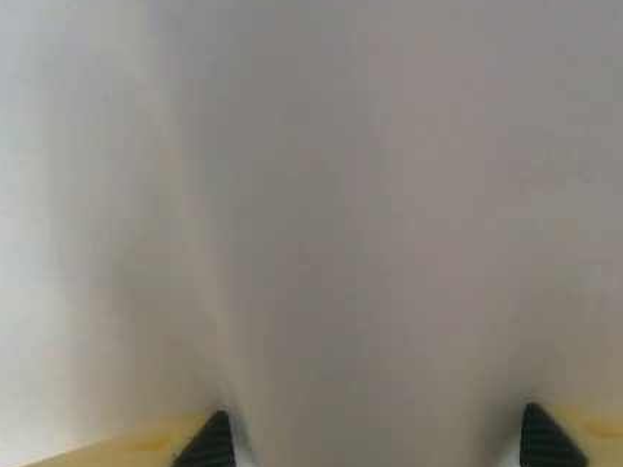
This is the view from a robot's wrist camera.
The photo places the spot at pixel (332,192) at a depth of 8 centimetres.
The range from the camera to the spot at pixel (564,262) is 8 centimetres.
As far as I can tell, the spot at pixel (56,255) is 9 centimetres from the camera.
